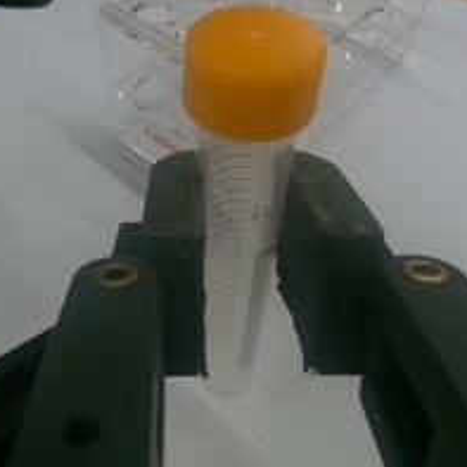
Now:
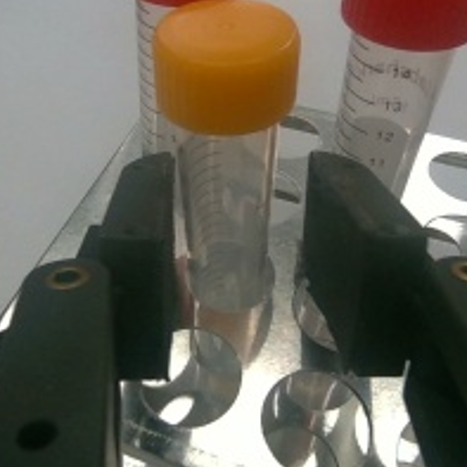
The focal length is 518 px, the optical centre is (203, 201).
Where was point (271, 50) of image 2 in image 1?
moved
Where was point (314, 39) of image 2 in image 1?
out of view
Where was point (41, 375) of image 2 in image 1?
on the gripper
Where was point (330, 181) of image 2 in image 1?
on the gripper
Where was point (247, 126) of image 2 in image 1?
on the gripper
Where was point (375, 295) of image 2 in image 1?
on the gripper
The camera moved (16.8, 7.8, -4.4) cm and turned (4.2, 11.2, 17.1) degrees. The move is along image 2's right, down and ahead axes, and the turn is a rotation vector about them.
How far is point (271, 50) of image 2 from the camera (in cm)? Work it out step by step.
In image 1: it moved, so can't triangulate
Estimated depth ≈ 6.1 cm
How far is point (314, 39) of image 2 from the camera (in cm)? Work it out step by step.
In image 1: out of view, so can't triangulate
Estimated depth ≈ 30.6 cm
